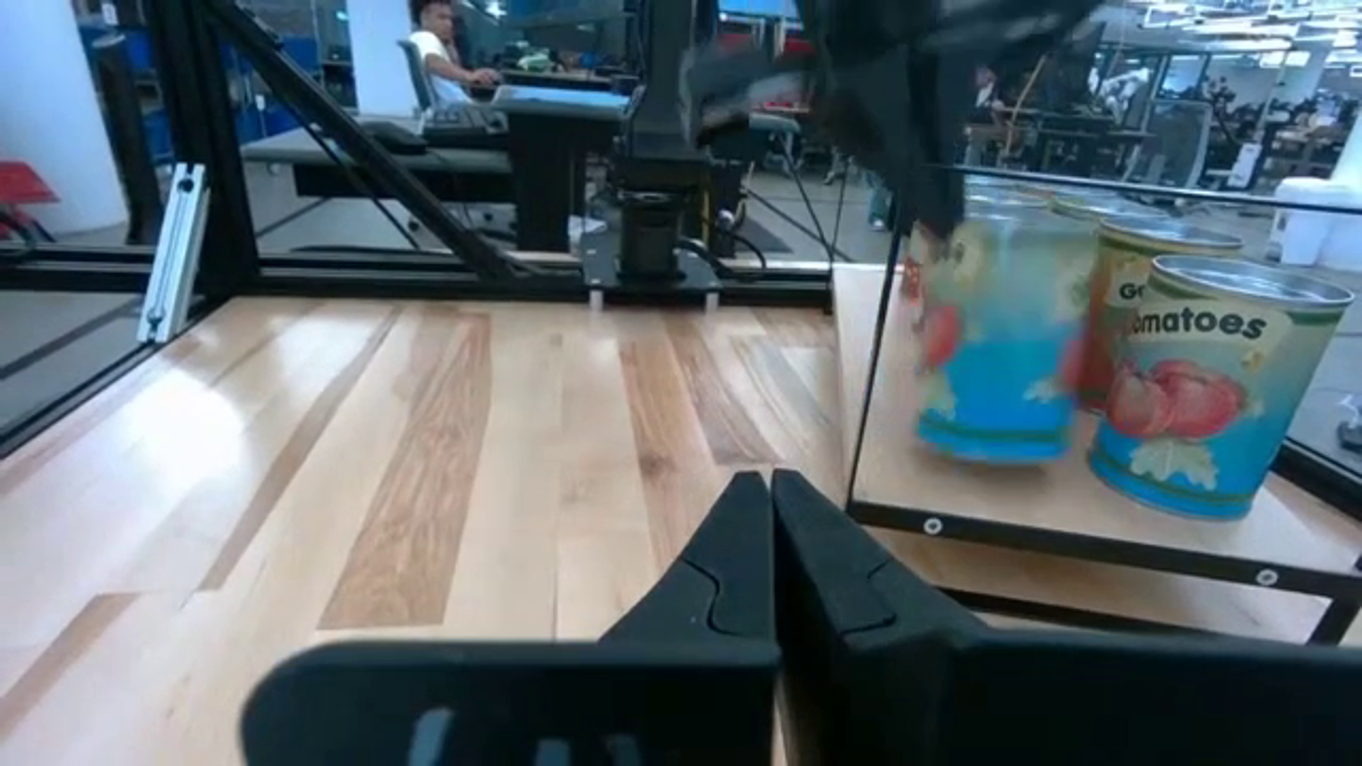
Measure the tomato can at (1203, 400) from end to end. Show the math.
Physical size ≈ 10.8 cm
Endpoints: (1160, 507), (1259, 264)
Apparent size = sqrt((1259 - 1160)^2 + (507 - 264)^2) = 262 px
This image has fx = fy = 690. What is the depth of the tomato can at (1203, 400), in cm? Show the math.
Depth = focal length * physical size / apparent size = 690 * 10.8 / 262 = 28.4 cm
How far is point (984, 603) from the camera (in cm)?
30.3
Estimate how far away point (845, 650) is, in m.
0.062
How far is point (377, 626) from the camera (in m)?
0.269
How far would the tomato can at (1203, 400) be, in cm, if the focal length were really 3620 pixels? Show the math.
Depth = focal length * physical size / apparent size = 3620 * 10.8 / 262 = 149.2 cm
